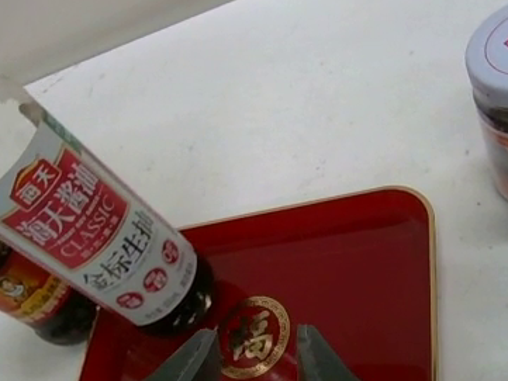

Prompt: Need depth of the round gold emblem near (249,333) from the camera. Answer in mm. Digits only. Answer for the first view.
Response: 348

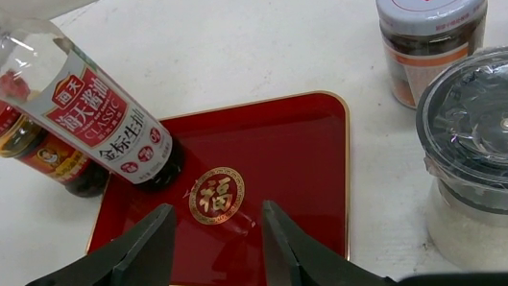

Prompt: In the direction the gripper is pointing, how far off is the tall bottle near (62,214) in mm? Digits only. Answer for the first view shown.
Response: 119

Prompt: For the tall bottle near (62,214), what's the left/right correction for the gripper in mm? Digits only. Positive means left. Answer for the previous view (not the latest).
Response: 101

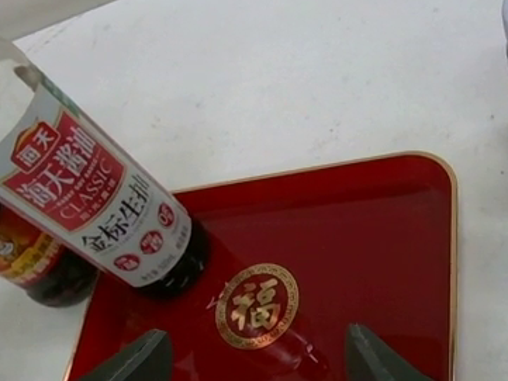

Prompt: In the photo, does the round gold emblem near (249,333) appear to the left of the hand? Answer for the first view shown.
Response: Yes.

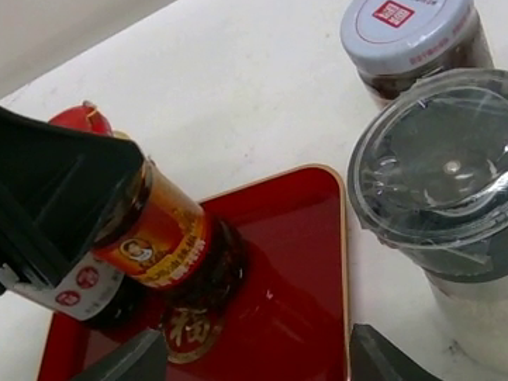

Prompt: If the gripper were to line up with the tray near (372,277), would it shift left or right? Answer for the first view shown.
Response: right

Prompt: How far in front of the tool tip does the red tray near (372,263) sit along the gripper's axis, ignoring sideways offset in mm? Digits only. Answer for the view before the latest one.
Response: 120

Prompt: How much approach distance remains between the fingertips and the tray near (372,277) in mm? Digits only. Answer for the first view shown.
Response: 125

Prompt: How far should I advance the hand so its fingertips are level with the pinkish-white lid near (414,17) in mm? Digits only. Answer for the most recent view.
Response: 162

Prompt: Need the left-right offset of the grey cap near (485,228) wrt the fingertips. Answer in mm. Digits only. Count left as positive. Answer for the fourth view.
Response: -60

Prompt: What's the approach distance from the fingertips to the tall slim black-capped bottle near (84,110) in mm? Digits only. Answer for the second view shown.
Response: 123

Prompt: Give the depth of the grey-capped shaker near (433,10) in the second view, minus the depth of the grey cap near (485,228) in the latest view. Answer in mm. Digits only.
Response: 69

